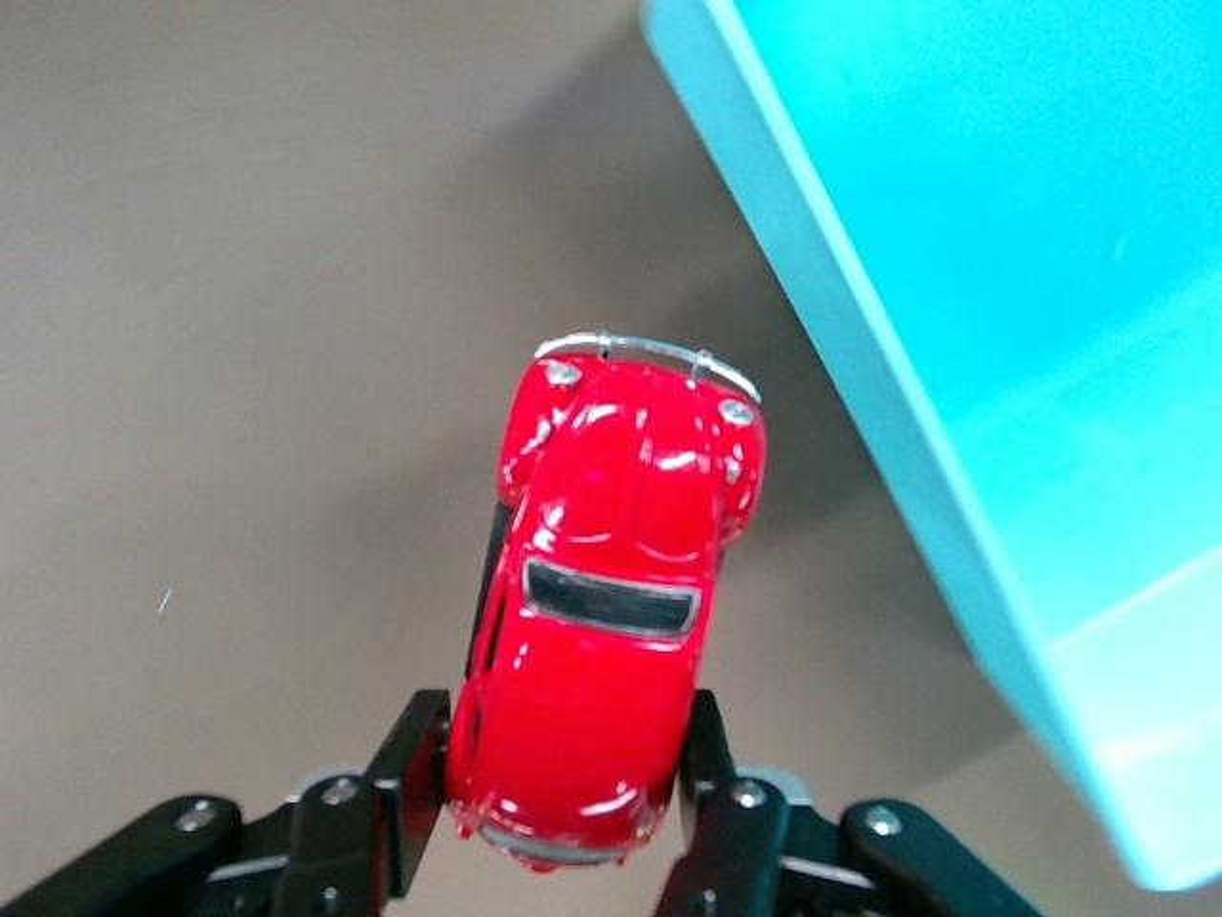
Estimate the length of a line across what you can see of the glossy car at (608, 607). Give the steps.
Actual size ~ 3.9 cm
Opposite edges: (484, 580), (704, 629)
Size in the image = sqrt((704 - 484)**2 + (629 - 580)**2) = 225 px
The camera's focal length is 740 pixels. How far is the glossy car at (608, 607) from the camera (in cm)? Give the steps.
Distance = focal length * actual size / size in the image = 740 * 3.9 / 225 = 12.8 cm
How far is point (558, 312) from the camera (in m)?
0.255
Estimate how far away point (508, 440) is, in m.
0.138
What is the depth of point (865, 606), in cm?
30.7
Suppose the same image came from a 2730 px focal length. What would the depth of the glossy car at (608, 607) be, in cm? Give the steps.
Distance = focal length * actual size / size in the image = 2730 * 3.9 / 225 = 47.3 cm
